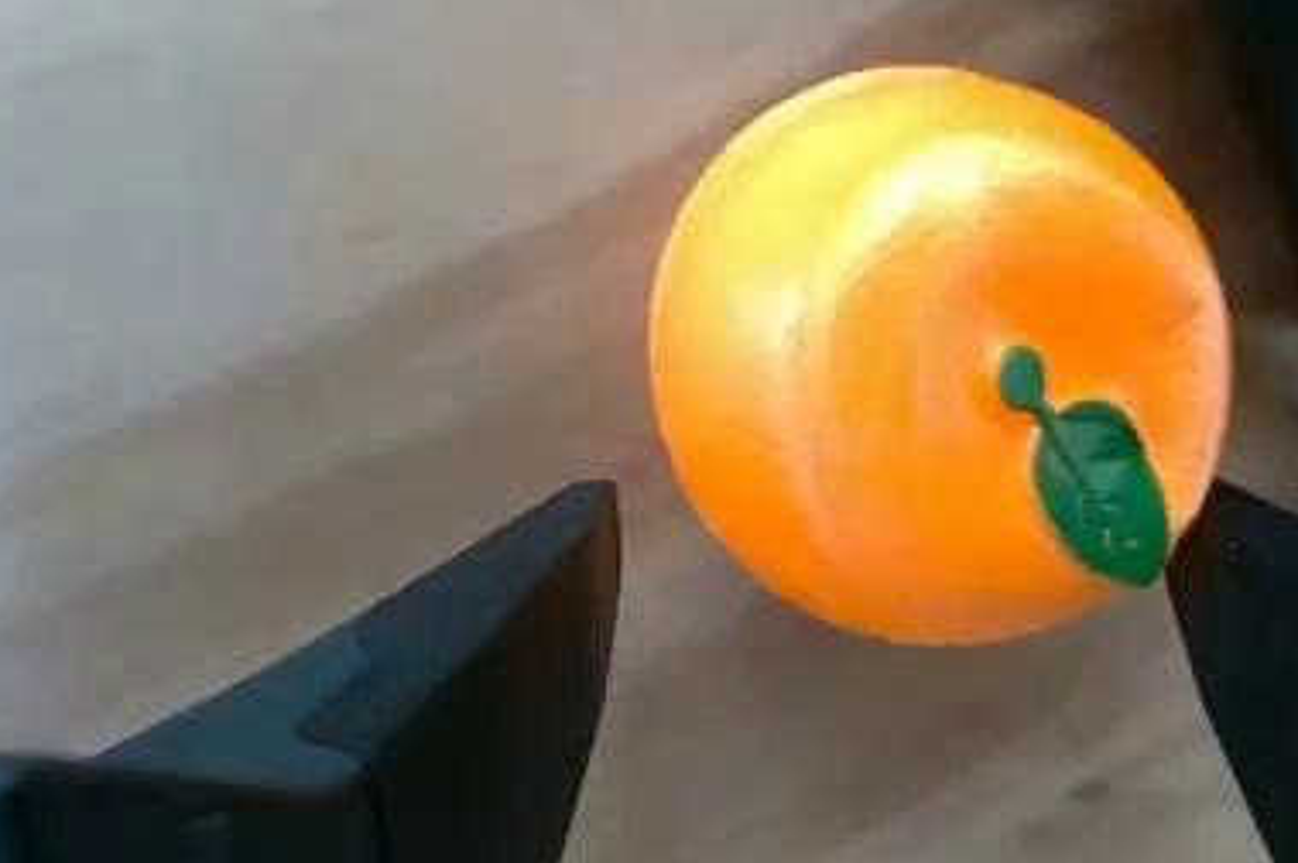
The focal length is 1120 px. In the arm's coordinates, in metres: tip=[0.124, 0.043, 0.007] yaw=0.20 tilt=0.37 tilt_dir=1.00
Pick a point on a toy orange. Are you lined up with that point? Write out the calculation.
Toy orange: at (943, 320)
Going straight down, the gripper lands at: (909, 528)
Offset right in the image: about -0.007 m, after correcting for the viewing angle (in raw pixels, the point is right of the landing spot)
Offset up in the image: about 0.022 m
Image right, in the arm's axes = (cos(yaw), sin(yaw)) = (cos(0.20), sin(0.20)) = (0.980, 0.199)
Image up, in the arm's axes = (-sin(yaw), cos(yaw)) = (-0.199, 0.980)
Move = offset right * image right + offset up * image up = -0.007 * (0.980, 0.199) + 0.022 * (-0.199, 0.980) = (-0.011, 0.020) m
Goal = tip + move = (0.124, 0.043) + (-0.011, 0.020) = (0.113, 0.063) m
Distance to move = sqrt((-0.011)^2 + 0.020^2) = 0.023 m
Lined up (within 0.02 m)? 0.023 >= 0.02, so no
